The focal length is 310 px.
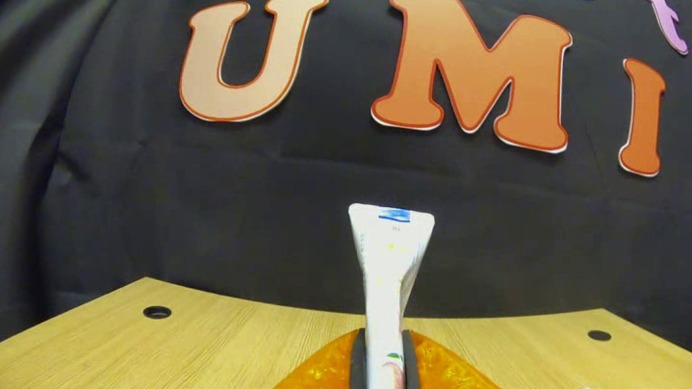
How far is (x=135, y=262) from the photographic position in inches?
23.03

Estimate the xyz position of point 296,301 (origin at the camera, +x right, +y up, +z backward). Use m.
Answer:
(-0.101, -0.237, -0.568)

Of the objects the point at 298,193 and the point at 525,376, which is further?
the point at 298,193

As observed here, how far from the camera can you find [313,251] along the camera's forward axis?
552 millimetres

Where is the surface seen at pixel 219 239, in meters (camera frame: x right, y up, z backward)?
(-0.250, -0.096, -0.566)

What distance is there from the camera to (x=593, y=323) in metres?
0.45

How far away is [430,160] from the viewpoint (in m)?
0.51

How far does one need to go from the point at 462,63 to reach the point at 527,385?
600 millimetres

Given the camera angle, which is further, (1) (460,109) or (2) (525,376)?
(1) (460,109)

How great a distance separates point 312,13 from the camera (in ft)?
1.64

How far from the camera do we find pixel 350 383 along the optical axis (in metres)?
0.09

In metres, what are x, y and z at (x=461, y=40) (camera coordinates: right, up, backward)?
(0.198, 0.321, -0.466)

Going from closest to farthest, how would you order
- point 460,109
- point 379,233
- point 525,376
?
point 379,233, point 525,376, point 460,109

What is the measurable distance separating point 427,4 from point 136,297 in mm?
865

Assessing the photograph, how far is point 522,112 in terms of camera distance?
473 mm

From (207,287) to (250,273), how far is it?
120 mm

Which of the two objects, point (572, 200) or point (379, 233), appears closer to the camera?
point (379, 233)

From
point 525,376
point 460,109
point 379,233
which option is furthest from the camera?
point 460,109

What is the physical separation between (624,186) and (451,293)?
0.48m

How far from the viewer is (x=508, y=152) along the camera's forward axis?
0.49m

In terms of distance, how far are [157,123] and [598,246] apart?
3.290ft

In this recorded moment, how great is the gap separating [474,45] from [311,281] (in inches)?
22.96

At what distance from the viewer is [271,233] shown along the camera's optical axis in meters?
0.55
